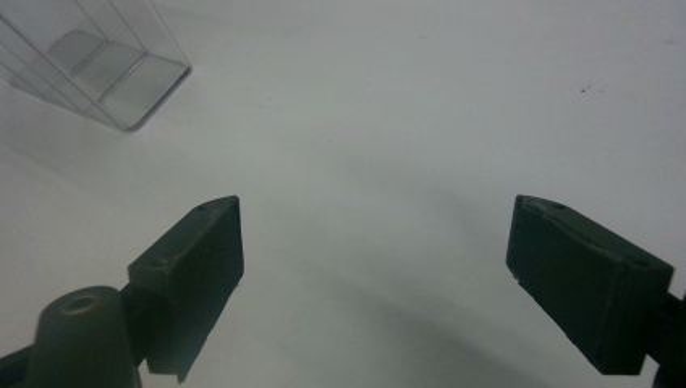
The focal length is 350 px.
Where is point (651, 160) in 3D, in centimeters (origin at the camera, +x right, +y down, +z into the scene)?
(13.1, -1.4, 14.8)

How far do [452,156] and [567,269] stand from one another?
97mm

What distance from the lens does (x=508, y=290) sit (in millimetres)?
132

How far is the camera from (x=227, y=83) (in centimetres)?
21.3

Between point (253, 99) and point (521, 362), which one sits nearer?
point (521, 362)

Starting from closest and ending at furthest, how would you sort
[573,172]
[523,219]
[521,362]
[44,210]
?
[523,219]
[521,362]
[573,172]
[44,210]

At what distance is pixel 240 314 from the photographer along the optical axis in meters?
0.143

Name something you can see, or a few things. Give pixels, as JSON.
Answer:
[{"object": "clear box", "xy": [99, 73]}]

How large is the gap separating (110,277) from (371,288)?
119mm

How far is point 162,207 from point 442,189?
0.445 ft

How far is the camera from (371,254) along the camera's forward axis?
147mm

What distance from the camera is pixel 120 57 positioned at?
23.9 centimetres

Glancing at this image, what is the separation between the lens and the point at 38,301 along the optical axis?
0.159m

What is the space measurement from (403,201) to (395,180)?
1.2 centimetres

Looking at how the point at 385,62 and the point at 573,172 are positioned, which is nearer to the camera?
the point at 573,172

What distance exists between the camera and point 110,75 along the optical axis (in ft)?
0.760

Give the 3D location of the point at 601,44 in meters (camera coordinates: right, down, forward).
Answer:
(0.136, -0.079, 0.184)

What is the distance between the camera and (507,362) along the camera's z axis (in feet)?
0.397
